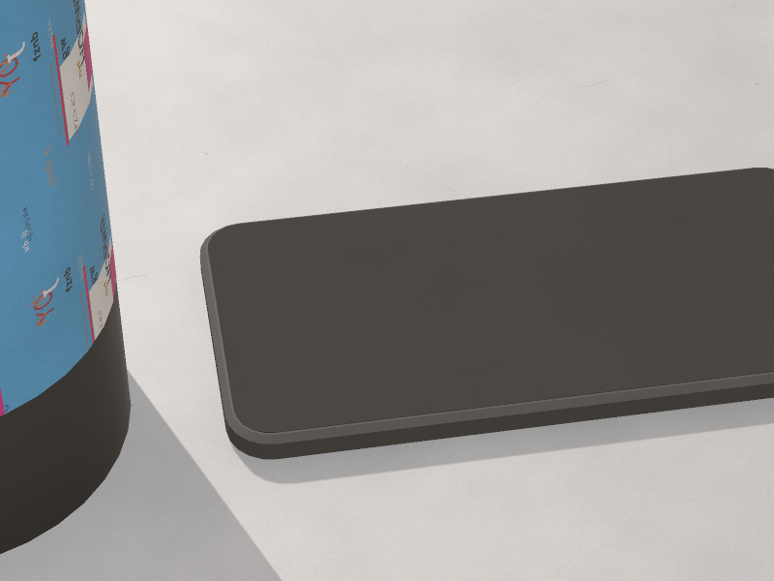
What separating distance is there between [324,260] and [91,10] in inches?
5.24

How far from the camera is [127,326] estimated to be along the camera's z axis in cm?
46.7

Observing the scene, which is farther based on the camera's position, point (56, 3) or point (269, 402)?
point (269, 402)

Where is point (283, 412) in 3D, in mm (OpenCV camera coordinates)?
(-23, 27, 436)

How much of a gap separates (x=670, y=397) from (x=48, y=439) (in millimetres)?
139

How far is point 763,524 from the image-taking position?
16.73 inches

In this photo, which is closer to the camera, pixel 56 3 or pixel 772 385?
pixel 56 3

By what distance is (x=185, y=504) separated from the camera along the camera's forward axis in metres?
0.427

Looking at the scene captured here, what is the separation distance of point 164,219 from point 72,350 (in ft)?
0.332

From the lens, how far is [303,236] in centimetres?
47.8

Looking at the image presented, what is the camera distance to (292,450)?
434 millimetres

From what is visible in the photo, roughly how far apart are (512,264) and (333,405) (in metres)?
0.063

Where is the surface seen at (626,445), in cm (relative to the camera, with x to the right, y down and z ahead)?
(5.4, 3.5, 44.1)

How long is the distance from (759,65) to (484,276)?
0.408 ft

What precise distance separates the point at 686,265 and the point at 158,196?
0.441 ft

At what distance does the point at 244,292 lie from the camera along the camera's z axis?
464 millimetres

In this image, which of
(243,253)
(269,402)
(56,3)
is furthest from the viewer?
(243,253)

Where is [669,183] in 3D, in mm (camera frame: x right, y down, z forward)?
(71, -27, 494)

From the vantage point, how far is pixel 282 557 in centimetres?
41.7

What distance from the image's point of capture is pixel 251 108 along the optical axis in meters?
0.528

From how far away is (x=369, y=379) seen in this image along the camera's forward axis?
0.444 meters

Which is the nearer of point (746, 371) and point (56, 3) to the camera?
point (56, 3)

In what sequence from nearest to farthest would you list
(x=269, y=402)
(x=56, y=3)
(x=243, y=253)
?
(x=56, y=3), (x=269, y=402), (x=243, y=253)
